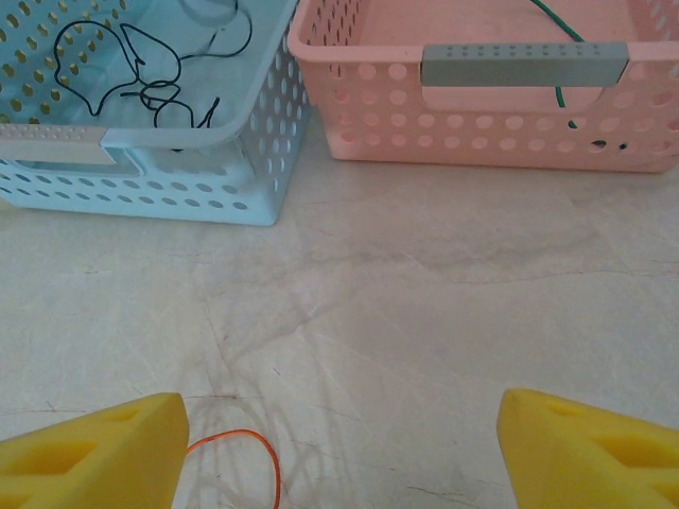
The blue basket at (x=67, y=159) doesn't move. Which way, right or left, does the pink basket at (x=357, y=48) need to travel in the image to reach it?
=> Left
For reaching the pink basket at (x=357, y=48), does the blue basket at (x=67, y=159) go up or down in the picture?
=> Up
